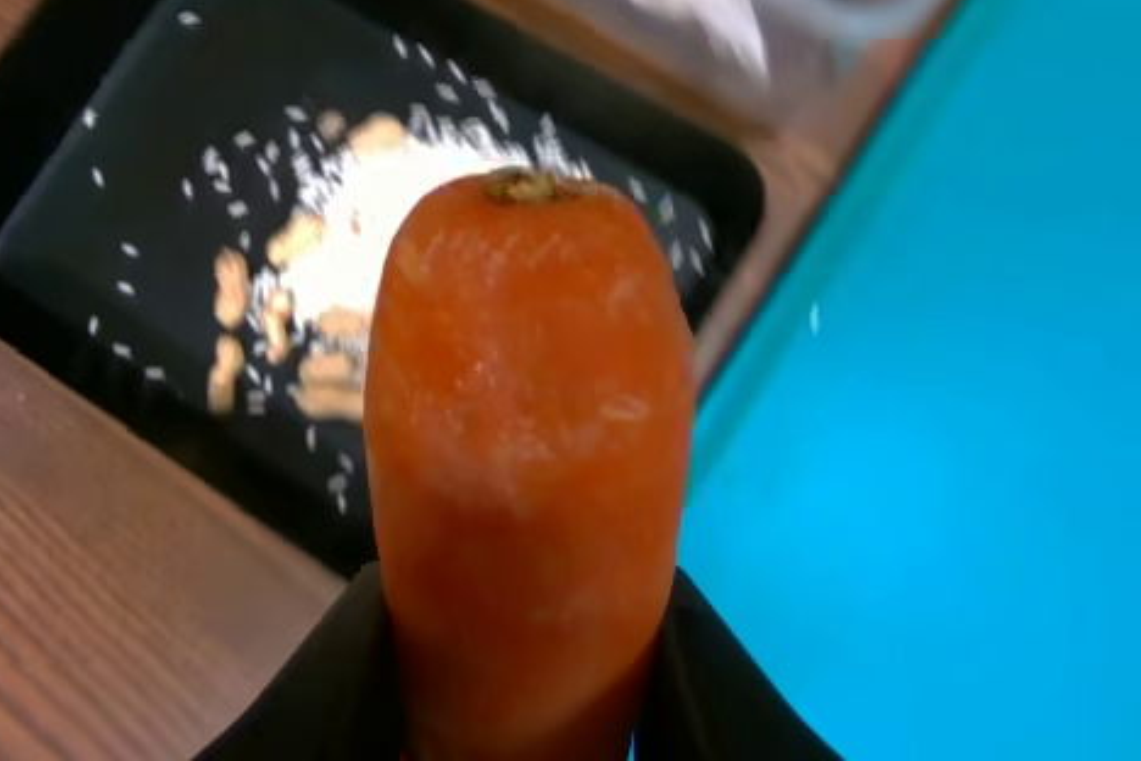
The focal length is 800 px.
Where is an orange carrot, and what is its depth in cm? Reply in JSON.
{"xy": [522, 432], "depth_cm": 6.7}
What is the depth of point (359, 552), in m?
0.280
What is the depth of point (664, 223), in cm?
29.8
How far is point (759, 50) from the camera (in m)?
0.257
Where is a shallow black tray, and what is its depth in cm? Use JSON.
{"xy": [8, 154], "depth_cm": 30.8}
